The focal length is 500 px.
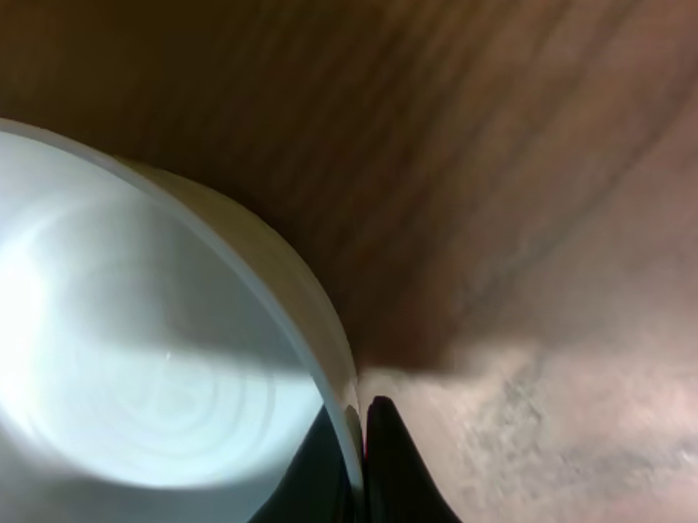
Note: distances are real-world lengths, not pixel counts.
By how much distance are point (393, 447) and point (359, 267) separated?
1.60 inches

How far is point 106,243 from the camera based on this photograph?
113 mm

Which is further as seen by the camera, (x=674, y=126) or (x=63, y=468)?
(x=63, y=468)

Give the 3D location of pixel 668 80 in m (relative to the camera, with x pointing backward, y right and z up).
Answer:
(-0.087, 0.057, 0.032)

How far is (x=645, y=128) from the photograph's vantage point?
8.9cm

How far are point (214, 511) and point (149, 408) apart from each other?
0.101ft

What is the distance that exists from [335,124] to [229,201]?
0.091ft

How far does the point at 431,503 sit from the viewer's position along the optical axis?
63 millimetres

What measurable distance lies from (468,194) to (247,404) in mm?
69

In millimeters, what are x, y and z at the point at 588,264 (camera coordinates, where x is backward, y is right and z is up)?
(-98, 47, -1)

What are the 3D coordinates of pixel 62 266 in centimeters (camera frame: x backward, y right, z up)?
(-11.7, -6.7, -0.1)

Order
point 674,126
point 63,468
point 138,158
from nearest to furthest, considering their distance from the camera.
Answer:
point 674,126 → point 138,158 → point 63,468

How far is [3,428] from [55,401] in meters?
0.016

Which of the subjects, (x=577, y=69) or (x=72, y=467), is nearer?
(x=577, y=69)

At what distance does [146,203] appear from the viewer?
0.108m

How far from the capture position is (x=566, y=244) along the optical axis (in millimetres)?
97

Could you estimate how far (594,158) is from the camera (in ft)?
0.303

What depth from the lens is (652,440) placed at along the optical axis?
105mm

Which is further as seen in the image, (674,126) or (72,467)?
(72,467)

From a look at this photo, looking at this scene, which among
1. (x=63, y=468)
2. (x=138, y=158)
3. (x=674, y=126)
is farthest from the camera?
(x=63, y=468)

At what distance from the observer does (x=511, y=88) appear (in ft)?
0.301

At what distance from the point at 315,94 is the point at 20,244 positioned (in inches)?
3.06

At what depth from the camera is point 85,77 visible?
0.348ft
